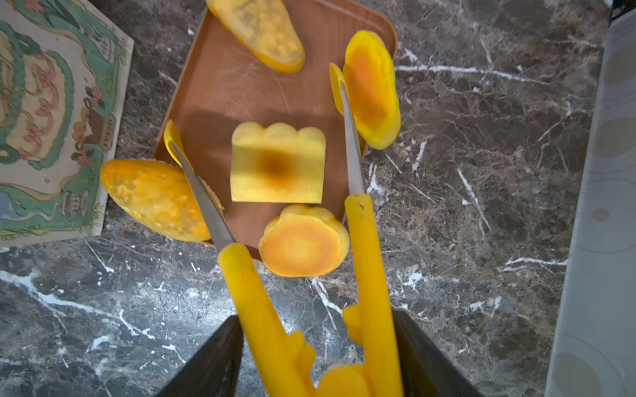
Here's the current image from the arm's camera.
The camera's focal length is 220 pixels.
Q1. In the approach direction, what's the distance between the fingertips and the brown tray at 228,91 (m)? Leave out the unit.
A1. 0.221

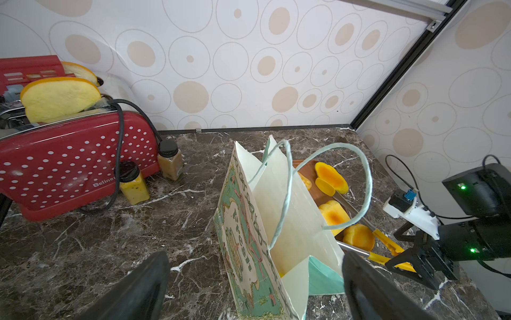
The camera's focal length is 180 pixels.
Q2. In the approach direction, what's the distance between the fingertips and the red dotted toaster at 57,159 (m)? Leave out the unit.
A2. 0.209

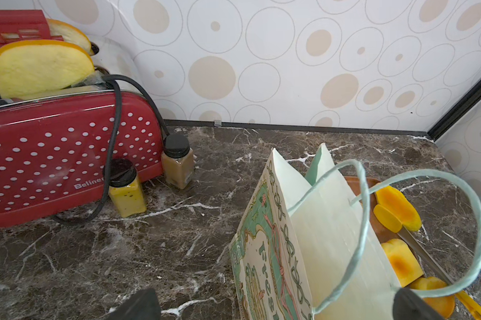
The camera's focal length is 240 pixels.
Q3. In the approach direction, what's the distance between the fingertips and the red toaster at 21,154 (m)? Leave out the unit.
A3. 0.214

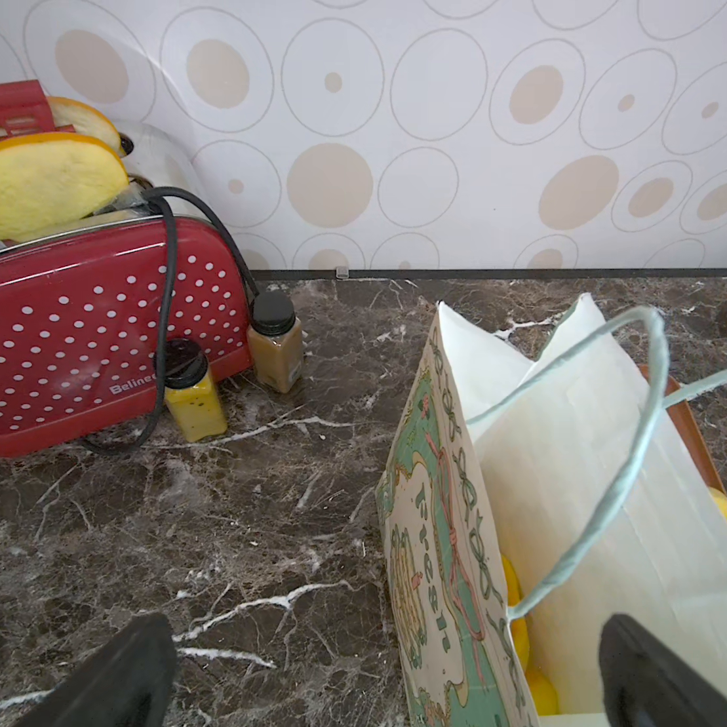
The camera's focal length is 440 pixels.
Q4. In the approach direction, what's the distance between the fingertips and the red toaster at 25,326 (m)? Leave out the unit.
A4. 0.250

